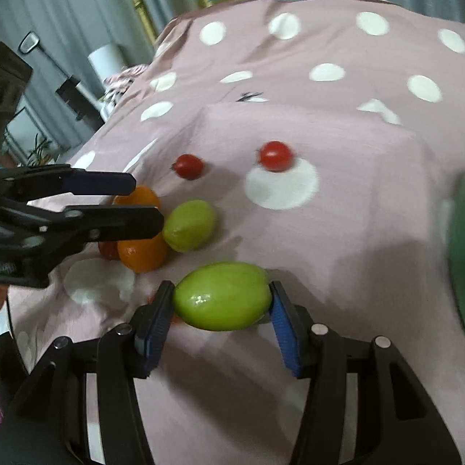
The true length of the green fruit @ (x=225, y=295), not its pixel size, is 4.7 centimeters.
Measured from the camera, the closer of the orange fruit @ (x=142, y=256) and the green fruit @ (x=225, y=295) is the green fruit.
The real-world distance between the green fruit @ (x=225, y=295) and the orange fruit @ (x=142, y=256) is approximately 8.9 centimeters.
